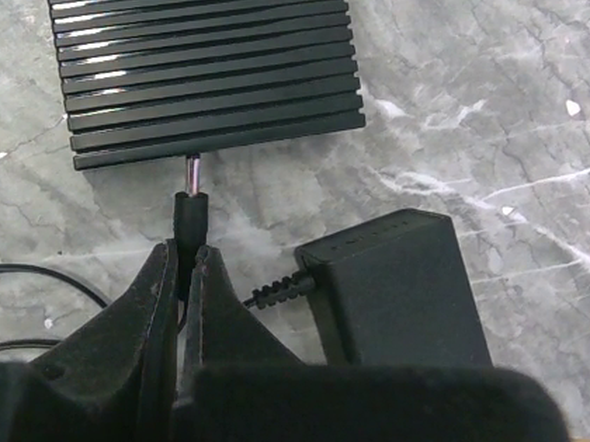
Camera distance of the point at (332, 170)?
A. 0.335 m
B. 0.474 m
C. 0.237 m
D. 0.167 m
D
Which one is closer up, the point at (431, 177) or the point at (3, 341)?
A. the point at (3, 341)
B. the point at (431, 177)
A
For this image, is the camera closer to the point at (354, 79) or not, when compared with the point at (458, 91)?
A. No
B. Yes
B
Where along the depth axis is the point at (357, 250), counting from the camera?
A. 0.077 m
B. 0.145 m
C. 0.040 m
B
Give me the direct distance from the point at (431, 177) to the point at (354, 79).
A. 0.088 m
B. 0.047 m
B
Depth estimate for the point at (254, 178), please.
A. 0.053 m
B. 0.162 m
C. 0.093 m
B
how far is it the point at (3, 341) to the point at (332, 170)
A. 0.097 m
B. 0.013 m
C. 0.049 m
D. 0.025 m
A
